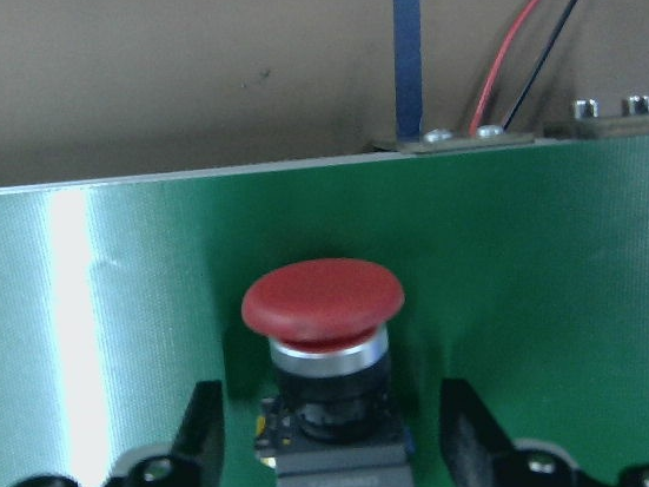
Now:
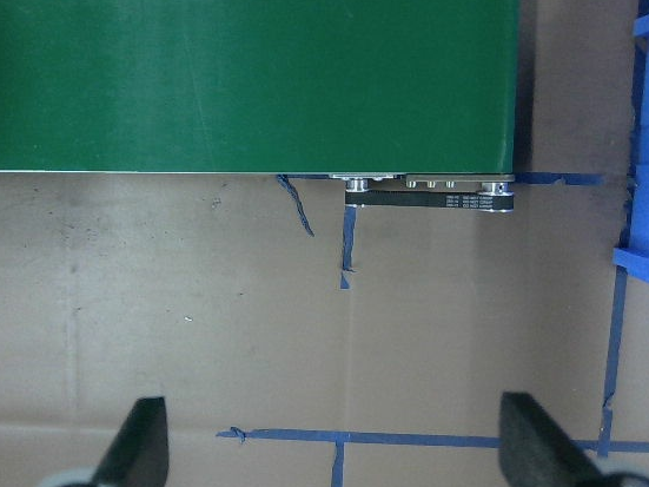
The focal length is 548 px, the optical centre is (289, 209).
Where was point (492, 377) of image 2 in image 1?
out of view
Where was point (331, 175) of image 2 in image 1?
out of view
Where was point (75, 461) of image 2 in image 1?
out of view
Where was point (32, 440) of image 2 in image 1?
out of view
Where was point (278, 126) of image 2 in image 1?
out of view
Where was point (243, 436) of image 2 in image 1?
out of view
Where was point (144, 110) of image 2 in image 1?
out of view
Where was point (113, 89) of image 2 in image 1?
out of view
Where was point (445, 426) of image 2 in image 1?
out of view
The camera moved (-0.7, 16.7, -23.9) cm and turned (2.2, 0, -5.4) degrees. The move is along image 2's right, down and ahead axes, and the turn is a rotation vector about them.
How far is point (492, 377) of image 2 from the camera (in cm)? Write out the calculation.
Same point in image 1: out of view, so can't triangulate
Depth by eye ≈ 49.1 cm
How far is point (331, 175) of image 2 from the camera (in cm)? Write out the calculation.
Same point in image 1: out of view, so can't triangulate
Depth by eye ≈ 41.0 cm
